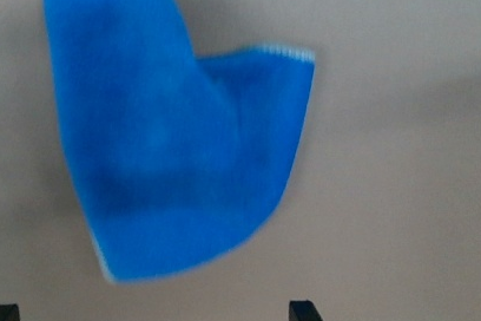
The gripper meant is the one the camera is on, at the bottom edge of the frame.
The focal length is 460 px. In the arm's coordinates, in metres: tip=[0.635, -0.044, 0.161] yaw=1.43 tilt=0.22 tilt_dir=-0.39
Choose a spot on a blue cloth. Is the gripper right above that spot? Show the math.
Blue cloth: pixel (179, 141)
Going straight down, the gripper lands at: (179, 167)
Gap right in the picture ≈ 0.001 m
Gap up in the picture ≈ 0.019 m
Picture right, in the arm's axes = (cos(yaw), sin(yaw)) = (cos(1.43), sin(1.43)) = (0.140, 0.990)
Picture up, in the arm's axes = (-sin(yaw), cos(yaw)) = (-0.990, 0.140)
Move = gap right × picture right + gap up × picture up = 0.001 × (0.140, 0.990) + 0.019 × (-0.990, 0.140) = (-0.019, 0.004) m
Target = tip + move = (0.635, -0.044) + (-0.019, 0.004) = (0.616, -0.040) m
Distance to move = √((-0.019)² + 0.004²) = 0.019 m
Lined up (within 0.02 m)? 0.019 < 0.02, so yes
